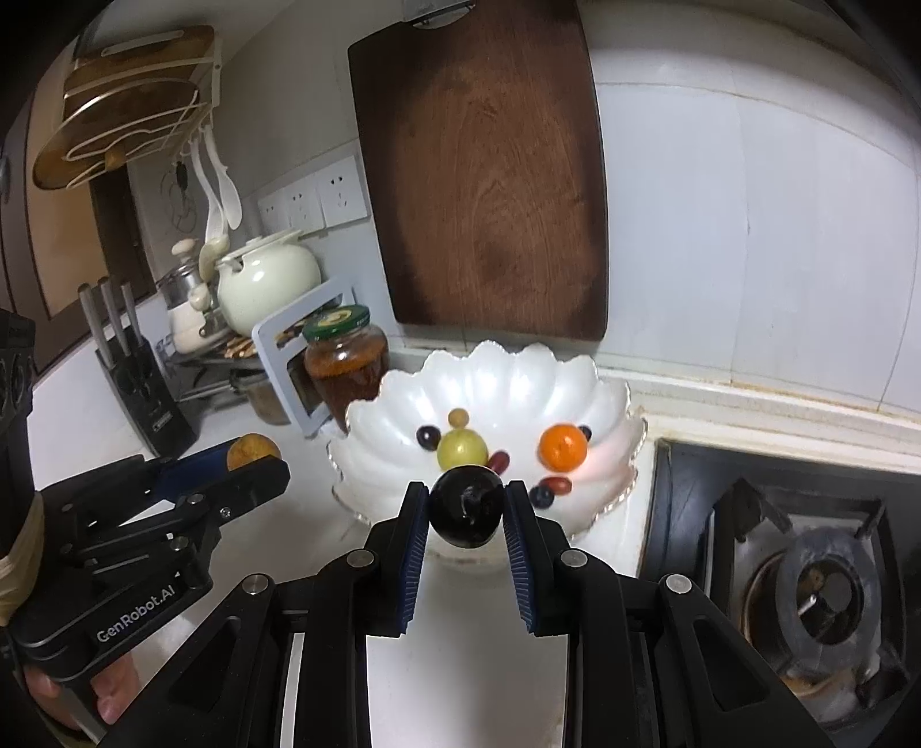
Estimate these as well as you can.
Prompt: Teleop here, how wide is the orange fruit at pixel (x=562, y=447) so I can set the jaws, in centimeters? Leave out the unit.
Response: 4.5

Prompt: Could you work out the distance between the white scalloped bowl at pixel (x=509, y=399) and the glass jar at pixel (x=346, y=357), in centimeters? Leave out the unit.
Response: 19.3

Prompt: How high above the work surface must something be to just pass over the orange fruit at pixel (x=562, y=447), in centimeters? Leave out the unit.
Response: 4.9

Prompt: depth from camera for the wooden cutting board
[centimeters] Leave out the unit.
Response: 27.7

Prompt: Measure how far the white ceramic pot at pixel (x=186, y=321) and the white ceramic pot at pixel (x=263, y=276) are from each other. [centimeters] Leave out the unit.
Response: 20.3

